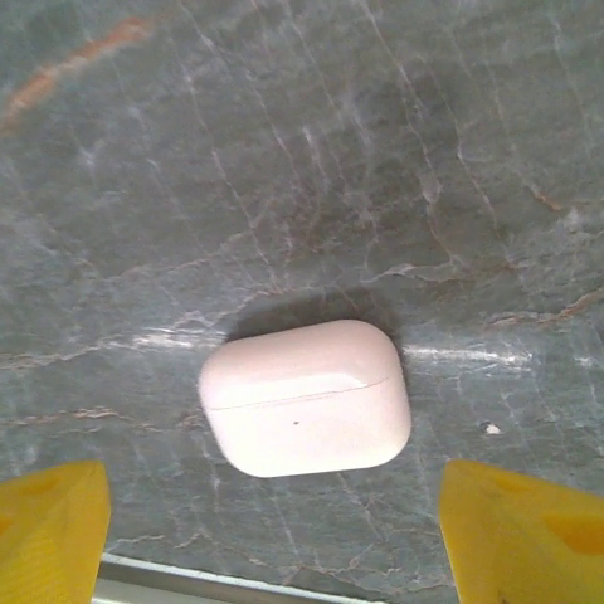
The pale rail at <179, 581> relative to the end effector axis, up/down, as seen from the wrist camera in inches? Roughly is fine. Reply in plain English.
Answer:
5 inches down in the wrist view.
